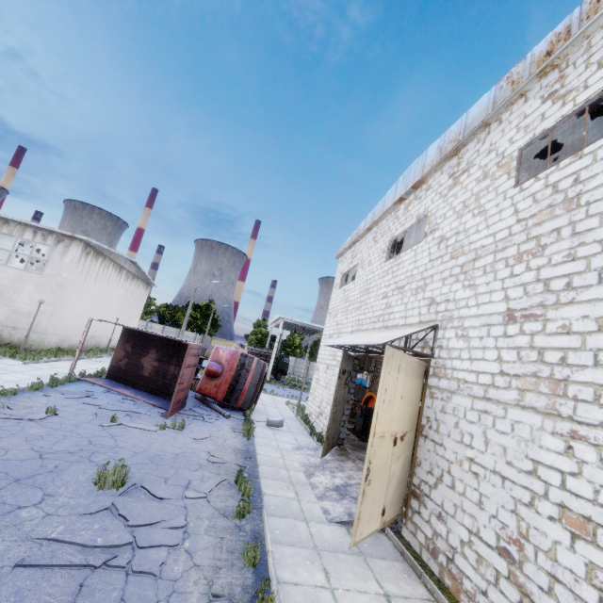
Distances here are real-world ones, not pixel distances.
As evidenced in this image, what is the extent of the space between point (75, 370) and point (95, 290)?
9296 mm

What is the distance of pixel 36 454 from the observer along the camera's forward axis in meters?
7.08

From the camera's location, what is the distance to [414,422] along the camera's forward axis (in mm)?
7836

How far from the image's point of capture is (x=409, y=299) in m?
10.2

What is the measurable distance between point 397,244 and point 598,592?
14.9 meters

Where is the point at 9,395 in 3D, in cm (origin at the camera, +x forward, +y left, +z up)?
(1059, 1024, -329)

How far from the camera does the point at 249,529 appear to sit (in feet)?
20.2

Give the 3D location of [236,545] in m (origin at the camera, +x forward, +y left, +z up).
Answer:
(5.57, 1.21, -4.51)

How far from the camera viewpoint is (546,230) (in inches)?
228

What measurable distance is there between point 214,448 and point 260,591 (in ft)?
21.2

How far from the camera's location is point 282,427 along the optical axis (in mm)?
14930

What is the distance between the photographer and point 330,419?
35.4 ft

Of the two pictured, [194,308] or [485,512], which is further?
[194,308]

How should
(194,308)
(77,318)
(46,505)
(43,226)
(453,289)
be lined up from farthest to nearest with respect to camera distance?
(194,308) → (77,318) → (43,226) → (453,289) → (46,505)

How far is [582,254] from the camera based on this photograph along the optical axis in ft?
16.4

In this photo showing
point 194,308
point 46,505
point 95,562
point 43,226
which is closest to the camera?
point 95,562

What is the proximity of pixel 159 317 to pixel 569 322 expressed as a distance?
58348mm

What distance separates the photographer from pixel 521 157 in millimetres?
6977

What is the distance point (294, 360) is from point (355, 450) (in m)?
51.3

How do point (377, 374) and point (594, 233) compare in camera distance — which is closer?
point (594, 233)

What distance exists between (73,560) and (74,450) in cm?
419

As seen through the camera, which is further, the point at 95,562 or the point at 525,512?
the point at 525,512

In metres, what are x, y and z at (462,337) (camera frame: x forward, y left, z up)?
(7.25, -3.86, -0.87)
